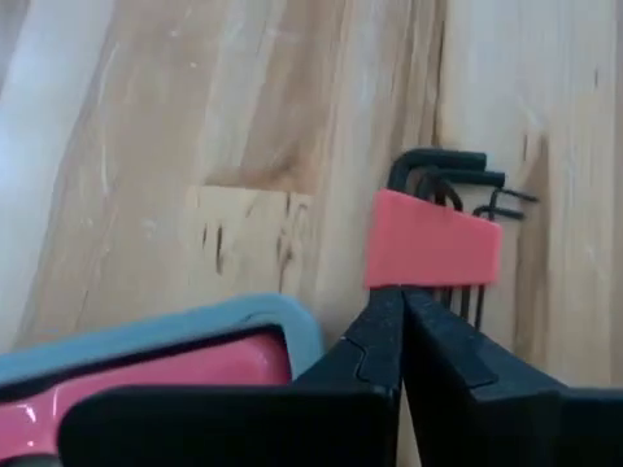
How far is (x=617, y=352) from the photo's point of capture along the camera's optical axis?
10.3cm

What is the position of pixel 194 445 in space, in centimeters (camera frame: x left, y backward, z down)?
(1.0, -3.7, 1.9)

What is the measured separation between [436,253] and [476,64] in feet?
0.216

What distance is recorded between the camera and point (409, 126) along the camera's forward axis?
13.2cm

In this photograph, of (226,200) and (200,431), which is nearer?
(200,431)

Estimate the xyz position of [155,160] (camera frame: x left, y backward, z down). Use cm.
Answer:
(5.4, -15.3, -2.6)

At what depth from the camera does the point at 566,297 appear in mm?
109

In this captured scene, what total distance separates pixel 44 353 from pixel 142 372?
0.032 metres

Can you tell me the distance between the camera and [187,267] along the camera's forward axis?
13.9cm

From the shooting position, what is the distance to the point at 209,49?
159 mm

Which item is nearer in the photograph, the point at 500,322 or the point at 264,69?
the point at 500,322

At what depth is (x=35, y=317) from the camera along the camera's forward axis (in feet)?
0.486

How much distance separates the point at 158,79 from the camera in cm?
16.1

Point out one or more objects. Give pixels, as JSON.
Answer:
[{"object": "red holder", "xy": [391, 280]}]

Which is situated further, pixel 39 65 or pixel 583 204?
pixel 39 65

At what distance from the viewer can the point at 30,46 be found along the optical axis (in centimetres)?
18.0

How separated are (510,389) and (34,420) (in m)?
0.119

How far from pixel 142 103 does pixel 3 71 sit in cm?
6.6
